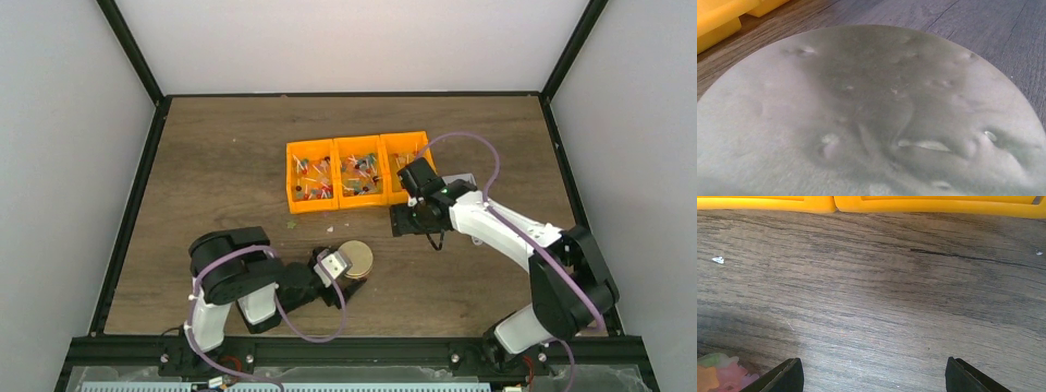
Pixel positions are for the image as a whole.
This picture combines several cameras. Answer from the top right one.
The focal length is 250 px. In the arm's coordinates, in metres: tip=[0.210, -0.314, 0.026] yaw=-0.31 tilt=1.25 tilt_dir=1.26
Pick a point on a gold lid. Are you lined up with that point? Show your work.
Gold lid: pixel (860, 143)
Going straight down, the gripper lands at: (863, 190)
Error right in the picture ≈ 0.000 m
Error up in the picture ≈ -0.016 m, after correcting for the viewing angle (in raw pixels, the point is above the landing spot)
Picture right, in the arm's axes = (cos(yaw), sin(yaw)) = (cos(-0.31), sin(-0.31)) = (0.952, -0.305)
Picture up, in the arm's axes = (-sin(yaw), cos(yaw)) = (0.305, 0.952)
Move = error right · picture right + error up · picture up = 0.000 · (0.952, -0.305) + (-0.016) · (0.305, 0.952) = (-0.005, -0.015) m
Goal = tip + move = (0.210, -0.314) + (-0.005, -0.015) = (0.205, -0.329) m
Distance to move = √((-0.005)² + (-0.015)²) = 0.016 m
Lined up (within 0.02 m)? 0.016 < 0.02, so yes
